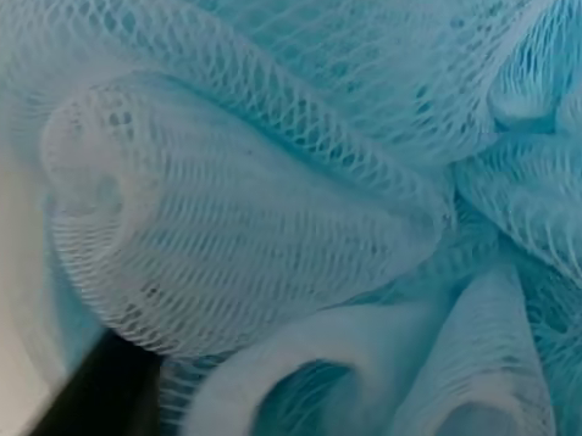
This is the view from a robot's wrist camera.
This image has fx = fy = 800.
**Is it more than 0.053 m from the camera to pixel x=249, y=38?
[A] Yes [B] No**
A

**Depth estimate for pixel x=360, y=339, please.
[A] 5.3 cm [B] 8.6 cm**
B

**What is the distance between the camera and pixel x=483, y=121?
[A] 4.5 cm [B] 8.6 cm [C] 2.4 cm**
B

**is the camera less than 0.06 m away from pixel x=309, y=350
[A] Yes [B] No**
B

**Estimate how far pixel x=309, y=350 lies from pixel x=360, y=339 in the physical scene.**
0.6 cm

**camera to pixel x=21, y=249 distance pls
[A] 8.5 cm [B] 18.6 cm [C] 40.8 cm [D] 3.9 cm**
B

